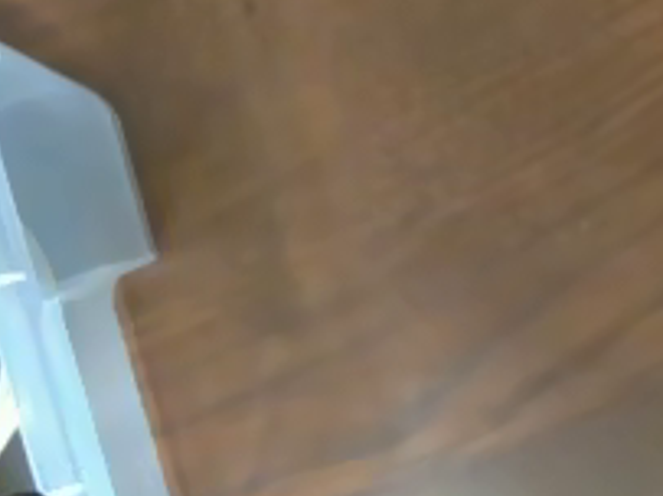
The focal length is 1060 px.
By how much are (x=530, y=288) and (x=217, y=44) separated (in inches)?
5.53

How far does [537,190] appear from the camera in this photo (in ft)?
1.205

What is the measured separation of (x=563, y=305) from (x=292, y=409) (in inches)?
4.04

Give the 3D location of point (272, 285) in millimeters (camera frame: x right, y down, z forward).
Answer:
(-19, 13, 389)

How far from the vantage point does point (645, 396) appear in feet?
1.187

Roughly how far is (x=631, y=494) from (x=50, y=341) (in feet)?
0.672

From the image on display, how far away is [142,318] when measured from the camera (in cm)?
40.0

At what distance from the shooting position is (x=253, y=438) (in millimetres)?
392

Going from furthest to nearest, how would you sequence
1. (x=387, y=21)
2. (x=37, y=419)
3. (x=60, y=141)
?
(x=387, y=21)
(x=60, y=141)
(x=37, y=419)

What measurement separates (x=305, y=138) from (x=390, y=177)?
0.108 feet

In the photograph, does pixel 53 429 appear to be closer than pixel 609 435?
Yes

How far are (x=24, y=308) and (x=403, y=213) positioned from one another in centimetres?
15.1

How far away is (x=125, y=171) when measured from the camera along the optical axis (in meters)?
0.395

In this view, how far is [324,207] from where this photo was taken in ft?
1.259

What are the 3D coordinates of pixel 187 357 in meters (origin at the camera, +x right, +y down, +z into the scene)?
(-0.048, 0.038, 0.396)

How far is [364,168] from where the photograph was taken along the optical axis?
0.380m

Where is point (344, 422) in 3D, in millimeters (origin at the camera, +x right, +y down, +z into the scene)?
(6, 61, 385)

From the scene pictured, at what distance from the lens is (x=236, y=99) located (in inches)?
15.32

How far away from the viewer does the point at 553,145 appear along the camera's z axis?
365 mm

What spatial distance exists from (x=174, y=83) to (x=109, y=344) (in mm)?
93

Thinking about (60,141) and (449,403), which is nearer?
(60,141)

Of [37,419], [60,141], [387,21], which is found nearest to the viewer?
[37,419]
